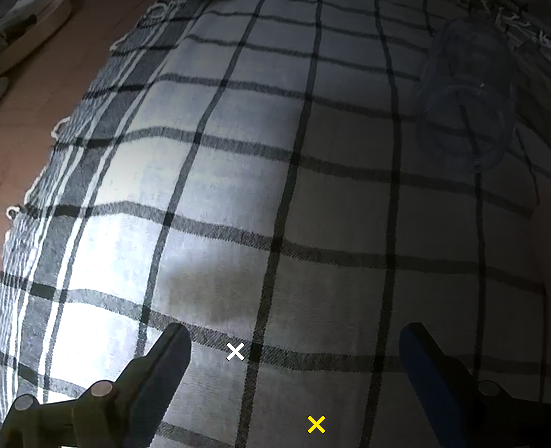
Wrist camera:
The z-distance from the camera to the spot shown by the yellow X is 12 centimetres.
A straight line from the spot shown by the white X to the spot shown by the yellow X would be 5 centimetres long.
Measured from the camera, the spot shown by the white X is 14 centimetres away.
